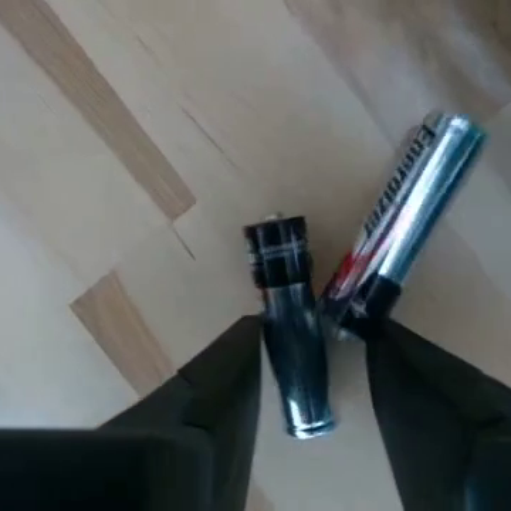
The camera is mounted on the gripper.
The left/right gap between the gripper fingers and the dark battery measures 6 millimeters to the left.
